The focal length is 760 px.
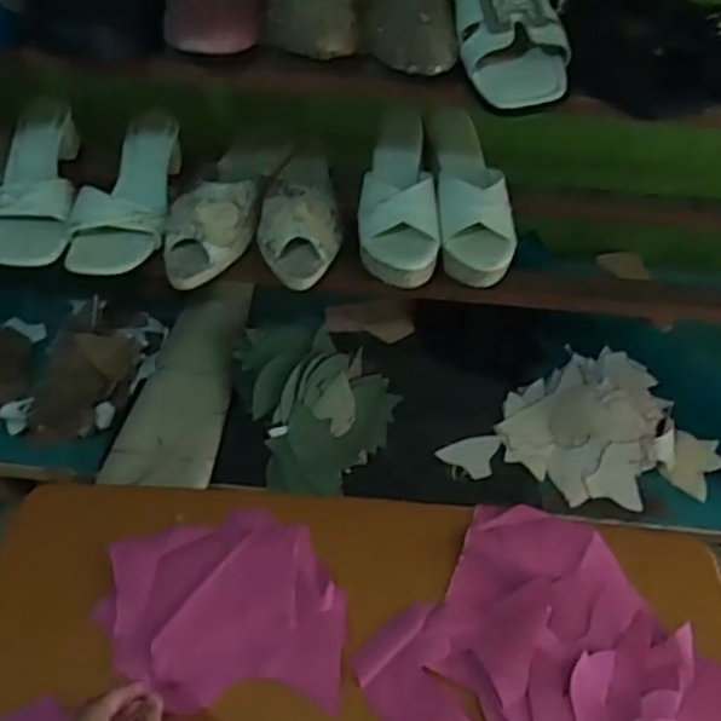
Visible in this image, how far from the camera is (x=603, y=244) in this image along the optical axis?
1201 mm

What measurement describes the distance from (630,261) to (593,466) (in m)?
0.393

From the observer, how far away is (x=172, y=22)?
62.1cm

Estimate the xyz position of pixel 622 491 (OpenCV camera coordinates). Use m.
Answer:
(0.321, 0.161, 0.935)

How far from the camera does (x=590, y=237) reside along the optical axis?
1203 millimetres

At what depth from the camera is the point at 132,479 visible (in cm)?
89.0

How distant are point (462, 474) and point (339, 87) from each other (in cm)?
49.7

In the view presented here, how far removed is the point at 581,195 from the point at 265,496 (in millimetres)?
698

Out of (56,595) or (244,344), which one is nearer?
(56,595)

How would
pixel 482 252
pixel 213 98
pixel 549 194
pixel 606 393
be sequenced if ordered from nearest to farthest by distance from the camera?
pixel 482 252 → pixel 606 393 → pixel 213 98 → pixel 549 194

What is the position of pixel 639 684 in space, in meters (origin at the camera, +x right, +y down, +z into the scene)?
(0.252, 0.292, 0.689)

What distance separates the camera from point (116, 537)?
2.503 feet

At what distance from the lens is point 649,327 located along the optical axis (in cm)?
110.8

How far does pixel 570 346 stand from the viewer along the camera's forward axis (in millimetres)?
1092

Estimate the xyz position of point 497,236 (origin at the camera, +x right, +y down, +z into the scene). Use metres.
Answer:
(0.143, -0.129, 0.793)

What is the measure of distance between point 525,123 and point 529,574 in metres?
0.699

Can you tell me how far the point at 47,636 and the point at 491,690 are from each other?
40.5 centimetres

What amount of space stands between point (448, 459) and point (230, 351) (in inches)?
11.94

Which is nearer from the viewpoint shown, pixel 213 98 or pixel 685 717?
pixel 685 717

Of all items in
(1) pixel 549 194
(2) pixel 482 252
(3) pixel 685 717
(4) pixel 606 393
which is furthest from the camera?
(1) pixel 549 194

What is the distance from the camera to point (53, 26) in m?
0.612

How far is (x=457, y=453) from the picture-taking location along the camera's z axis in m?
0.957

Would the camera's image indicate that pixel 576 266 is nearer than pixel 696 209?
No
